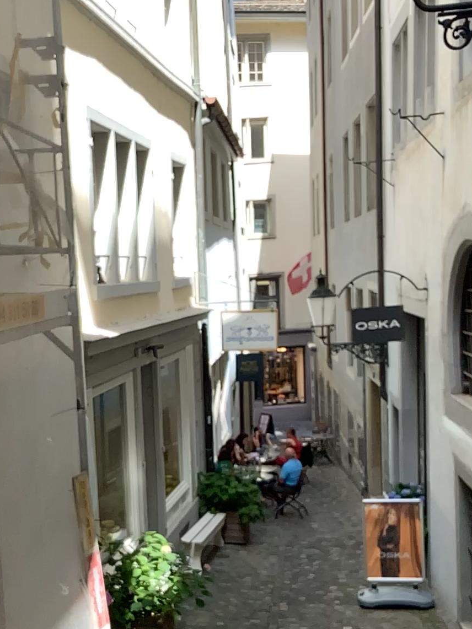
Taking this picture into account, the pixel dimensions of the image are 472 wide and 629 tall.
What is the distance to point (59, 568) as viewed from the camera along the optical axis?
3978 mm

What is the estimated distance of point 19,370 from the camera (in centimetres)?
385

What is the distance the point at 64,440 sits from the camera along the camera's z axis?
417cm

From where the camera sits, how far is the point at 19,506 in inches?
147

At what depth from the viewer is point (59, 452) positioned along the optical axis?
411 centimetres
